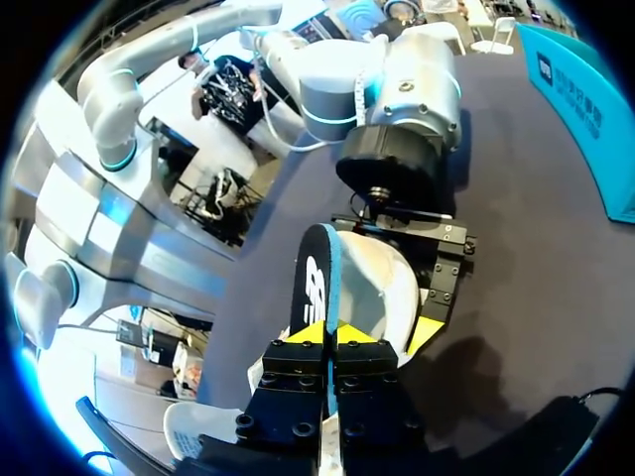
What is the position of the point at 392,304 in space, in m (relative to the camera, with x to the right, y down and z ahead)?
(0.036, 0.036, 0.117)

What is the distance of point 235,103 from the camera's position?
110.7cm

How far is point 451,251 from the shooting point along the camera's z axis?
5.26 inches

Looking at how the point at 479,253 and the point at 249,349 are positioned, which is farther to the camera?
the point at 249,349

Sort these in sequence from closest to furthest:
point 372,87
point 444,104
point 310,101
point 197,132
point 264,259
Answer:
point 444,104
point 372,87
point 310,101
point 264,259
point 197,132

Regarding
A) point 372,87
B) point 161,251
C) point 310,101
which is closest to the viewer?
point 372,87

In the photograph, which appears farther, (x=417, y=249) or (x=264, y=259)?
(x=264, y=259)

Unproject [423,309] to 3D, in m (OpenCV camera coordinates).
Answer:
(0.068, 0.049, 0.139)

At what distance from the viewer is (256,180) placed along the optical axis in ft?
8.82

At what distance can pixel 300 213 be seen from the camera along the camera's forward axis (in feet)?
1.19

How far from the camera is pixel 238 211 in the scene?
223.8cm

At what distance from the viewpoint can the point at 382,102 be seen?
16.4 cm

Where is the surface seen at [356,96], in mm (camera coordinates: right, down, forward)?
(28, -163, 189)

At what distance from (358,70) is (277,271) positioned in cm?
30.9

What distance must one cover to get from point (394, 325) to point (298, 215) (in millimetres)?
286

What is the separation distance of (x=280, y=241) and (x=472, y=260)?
0.30 m

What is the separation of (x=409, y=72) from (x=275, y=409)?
0.27 metres

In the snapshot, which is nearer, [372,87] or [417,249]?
[417,249]

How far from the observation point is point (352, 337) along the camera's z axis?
95 millimetres

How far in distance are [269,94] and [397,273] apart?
1628 millimetres

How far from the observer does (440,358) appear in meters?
0.15

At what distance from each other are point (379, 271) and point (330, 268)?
3.0 centimetres

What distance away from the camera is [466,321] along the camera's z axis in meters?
0.15
